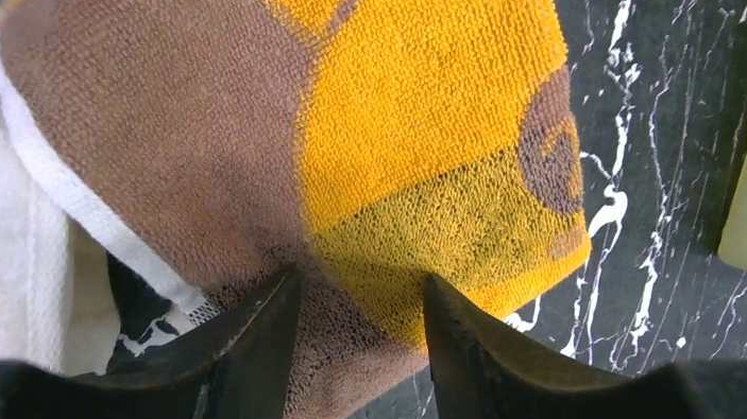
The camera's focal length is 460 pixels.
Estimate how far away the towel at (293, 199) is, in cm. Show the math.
Actual size ≈ 14.4 cm
Opposite edges: (53, 199), (580, 199)
Apparent size = 580 − 53 = 527 px
Depth = focal length × actual size ÷ apparent size = 460 × 14.4 ÷ 527 = 12.6 cm
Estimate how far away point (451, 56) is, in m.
0.123
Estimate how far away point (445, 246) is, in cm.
14.3
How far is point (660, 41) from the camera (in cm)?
19.2
